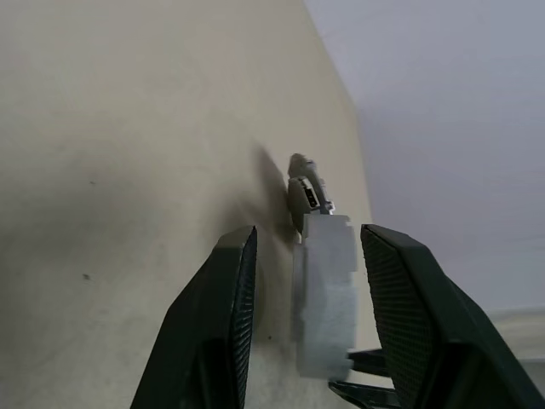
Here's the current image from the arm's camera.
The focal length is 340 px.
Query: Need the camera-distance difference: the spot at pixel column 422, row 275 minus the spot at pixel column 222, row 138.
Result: Approx. -169 mm
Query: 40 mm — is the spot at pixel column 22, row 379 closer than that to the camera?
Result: No
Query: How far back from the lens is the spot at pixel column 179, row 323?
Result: Approx. 64 mm
